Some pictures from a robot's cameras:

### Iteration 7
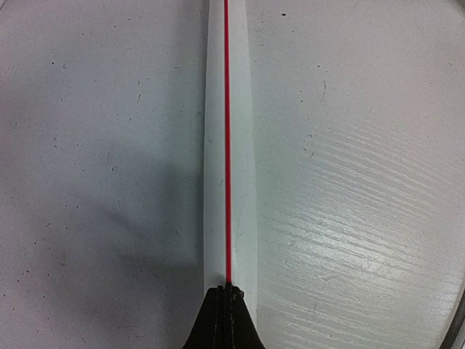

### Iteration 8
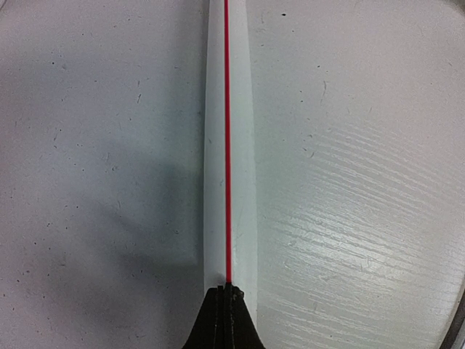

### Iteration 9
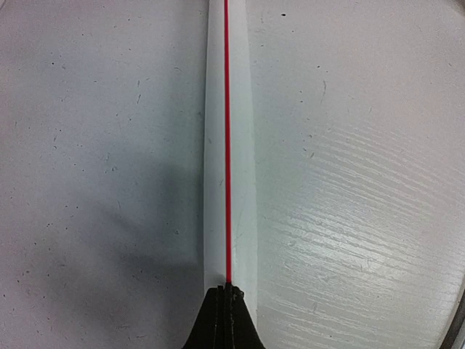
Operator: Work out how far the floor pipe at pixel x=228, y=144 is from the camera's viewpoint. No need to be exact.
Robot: ~14 centimetres
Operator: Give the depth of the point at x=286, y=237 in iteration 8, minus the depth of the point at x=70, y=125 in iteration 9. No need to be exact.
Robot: -3 centimetres
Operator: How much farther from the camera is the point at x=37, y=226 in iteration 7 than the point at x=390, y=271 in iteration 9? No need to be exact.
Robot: 3 centimetres
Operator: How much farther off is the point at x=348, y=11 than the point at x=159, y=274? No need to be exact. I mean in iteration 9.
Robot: ~3 centimetres
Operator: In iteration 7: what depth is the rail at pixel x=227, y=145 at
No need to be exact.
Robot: ~14 centimetres
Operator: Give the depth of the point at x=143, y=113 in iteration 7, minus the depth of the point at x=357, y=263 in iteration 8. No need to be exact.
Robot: 3 centimetres
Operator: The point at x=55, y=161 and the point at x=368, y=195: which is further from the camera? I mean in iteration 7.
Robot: the point at x=55, y=161
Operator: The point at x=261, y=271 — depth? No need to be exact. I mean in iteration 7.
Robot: ~12 centimetres
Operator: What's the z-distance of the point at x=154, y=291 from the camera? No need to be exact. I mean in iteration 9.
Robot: ~12 centimetres
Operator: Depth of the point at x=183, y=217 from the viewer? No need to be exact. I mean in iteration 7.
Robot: ~13 centimetres
